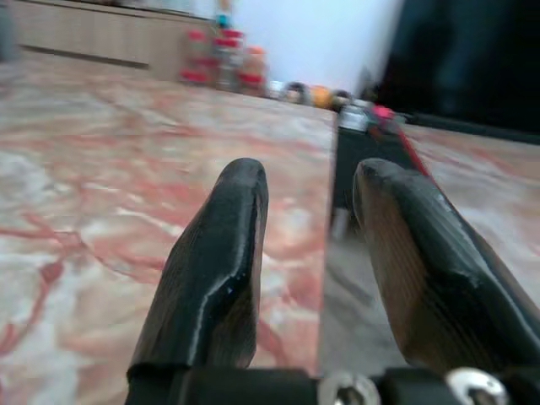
**Question:** How far is point [35, 273] away from point [183, 99]?
A. 599 mm
B. 1732 mm
C. 1216 mm
D. 853 mm
**Answer:** A. 599 mm

**Question:** Give the depth of point [183, 99] relative to the camera.
A. 1440 mm
B. 780 mm
C. 2658 mm
**Answer:** B. 780 mm

**Question:** Point [112, 318] — depth?
A. 485 mm
B. 226 mm
C. 2232 mm
D. 1041 mm
**Answer:** B. 226 mm

**Question:** Checking: how far is point [35, 273] from my camera right now?
A. 505 mm
B. 251 mm
C. 1013 mm
**Answer:** B. 251 mm

**Question:** Distance of point [17, 250] from the lens?
A. 269 mm
B. 138 mm
**Answer:** A. 269 mm

**Question:** Would you say point [307, 387] or point [113, 263] is farther from the camera?
A. point [113, 263]
B. point [307, 387]
**Answer:** A. point [113, 263]

**Question:** Say the depth of point [147, 32].
A. 920 mm
B. 1936 mm
**Answer:** A. 920 mm

